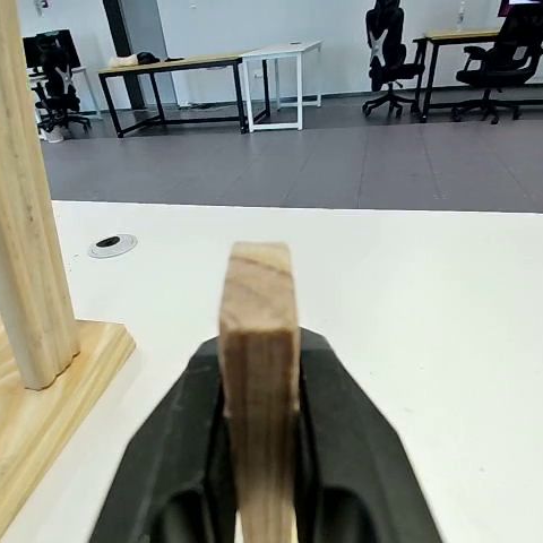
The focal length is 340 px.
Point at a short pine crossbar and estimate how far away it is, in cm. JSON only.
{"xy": [256, 341], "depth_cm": 5.9}
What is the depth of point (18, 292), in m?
0.189
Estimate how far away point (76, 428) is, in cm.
22.3
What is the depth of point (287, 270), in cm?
7.2
